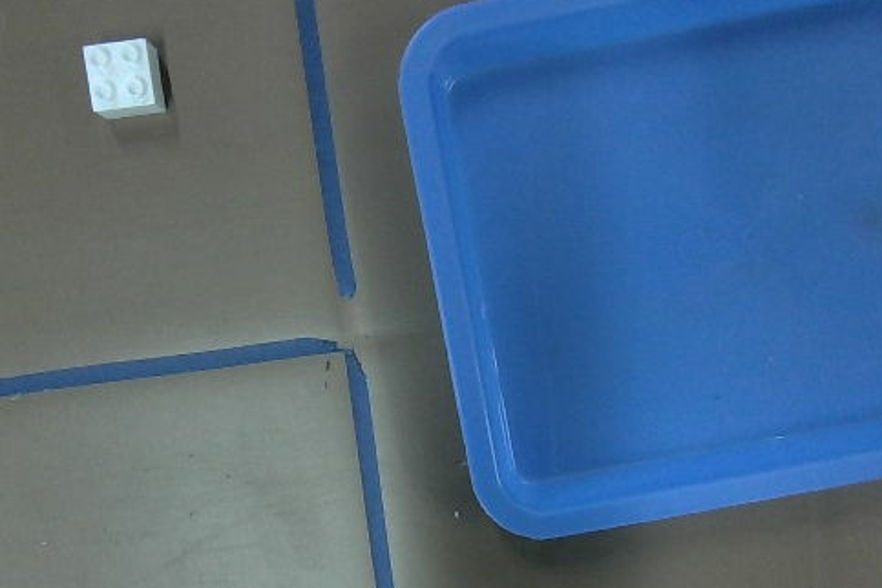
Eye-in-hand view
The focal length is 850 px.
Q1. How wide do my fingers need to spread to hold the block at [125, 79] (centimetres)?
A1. 3.6 centimetres

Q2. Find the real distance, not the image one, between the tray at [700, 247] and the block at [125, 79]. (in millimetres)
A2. 305 millimetres

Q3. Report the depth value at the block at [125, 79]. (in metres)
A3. 0.421 metres

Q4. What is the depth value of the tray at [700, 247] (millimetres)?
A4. 445 millimetres

